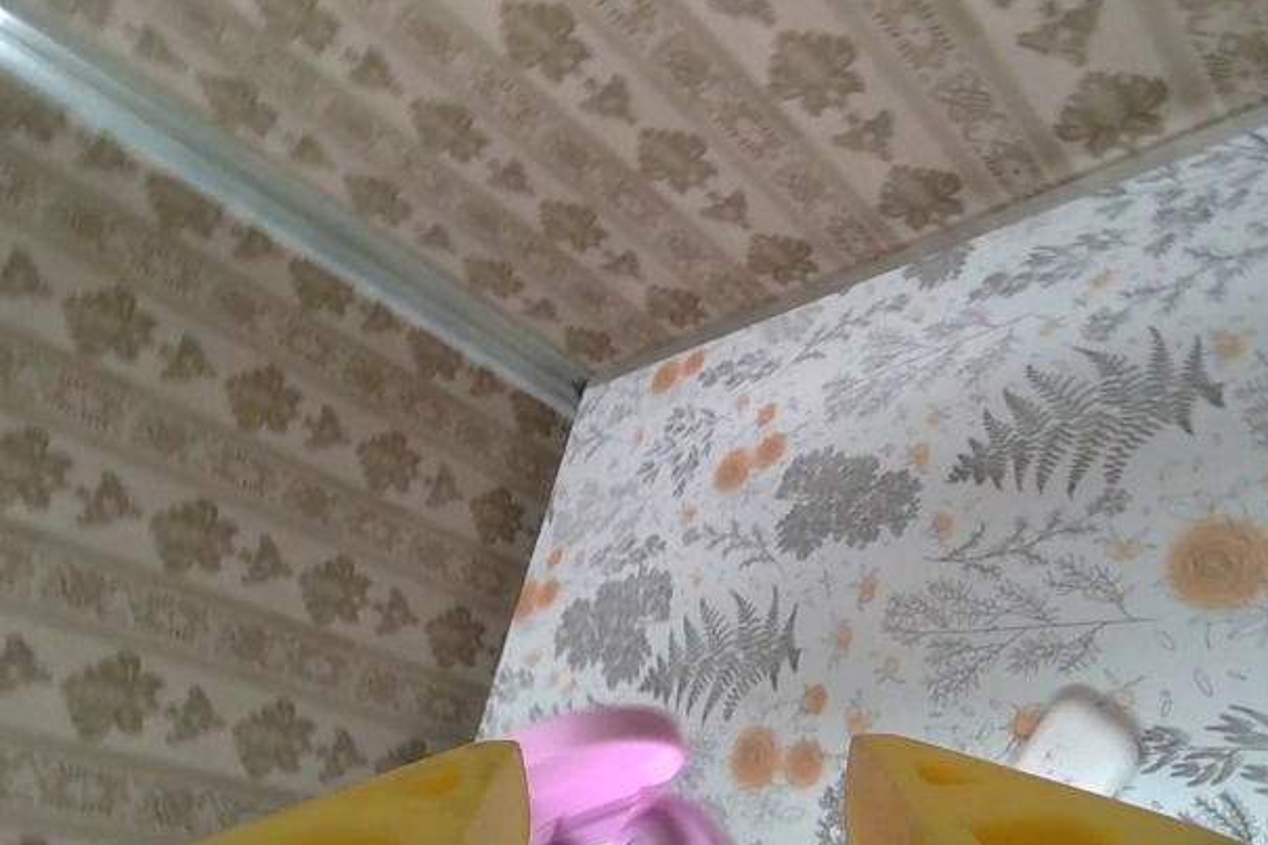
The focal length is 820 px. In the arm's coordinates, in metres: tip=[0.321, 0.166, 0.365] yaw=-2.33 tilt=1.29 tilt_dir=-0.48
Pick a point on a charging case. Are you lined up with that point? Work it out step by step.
Charging case: pixel (602, 766)
Going straight down, the gripper lands: below the picture
Offset right in the picture ≈ -0.070 m
Offset up in the picture ≈ 0.034 m
Picture right, in the arm's axes = (cos(yaw), sin(yaw)) = (cos(-2.33), sin(-2.33)) = (-0.688, -0.725)
Picture up, in the arm's axes = (-sin(yaw), cos(yaw)) = (0.725, -0.688)
Move = offset right × picture right + offset up × picture up = -0.070 × (-0.688, -0.725) + 0.034 × (0.725, -0.688) = (0.073, 0.027) m
Goal = tip + move = (0.321, 0.166) + (0.073, 0.027) = (0.394, 0.193) m
Length of the move = √(0.073² + 0.027²) = 0.078 m
Lined up (within 0.02 m)? 0.078 ≥ 0.02, so no
